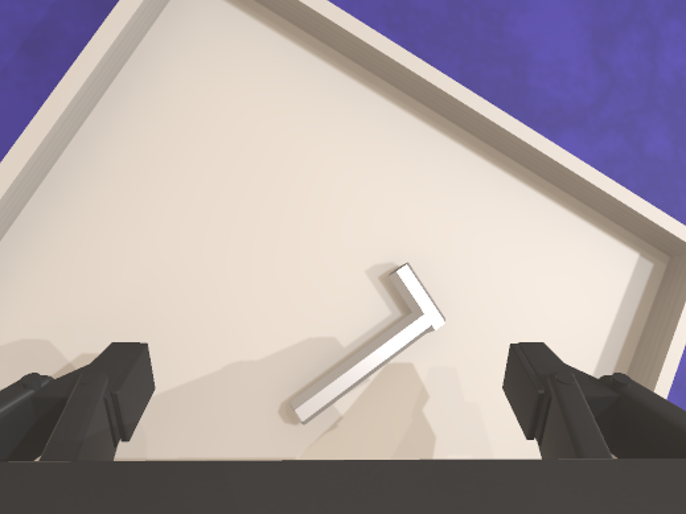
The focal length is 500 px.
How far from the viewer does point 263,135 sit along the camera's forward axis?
0.614 feet

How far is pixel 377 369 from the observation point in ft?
0.595

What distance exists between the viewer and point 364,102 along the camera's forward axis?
19.7cm

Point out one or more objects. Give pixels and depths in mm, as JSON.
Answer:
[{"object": "hex key", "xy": [376, 349], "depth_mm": 179}, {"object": "tray", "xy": [287, 234], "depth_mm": 185}]

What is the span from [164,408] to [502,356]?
0.128m

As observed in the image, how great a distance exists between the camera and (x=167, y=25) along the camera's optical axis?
0.604 feet

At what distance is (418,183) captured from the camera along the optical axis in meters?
0.198

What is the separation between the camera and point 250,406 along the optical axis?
17.6cm

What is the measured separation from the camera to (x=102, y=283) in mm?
170

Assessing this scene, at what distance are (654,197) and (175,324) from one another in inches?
8.35

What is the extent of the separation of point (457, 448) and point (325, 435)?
0.051m

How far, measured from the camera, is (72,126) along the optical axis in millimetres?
168

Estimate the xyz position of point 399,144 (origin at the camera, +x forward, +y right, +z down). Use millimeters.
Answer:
(198, 23, -45)

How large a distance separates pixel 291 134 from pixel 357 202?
1.44 inches

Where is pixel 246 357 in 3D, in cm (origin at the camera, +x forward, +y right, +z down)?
(17.8, -3.4, 3.6)
